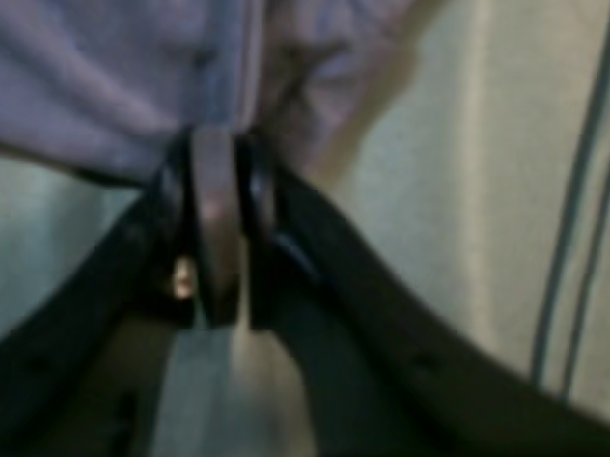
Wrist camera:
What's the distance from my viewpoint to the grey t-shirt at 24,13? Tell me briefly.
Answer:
Roughly 10.5 centimetres from the viewpoint.
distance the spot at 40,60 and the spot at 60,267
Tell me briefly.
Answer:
About 5.4 centimetres apart.
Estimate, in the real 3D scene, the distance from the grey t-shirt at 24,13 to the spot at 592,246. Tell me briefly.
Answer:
14.9 centimetres
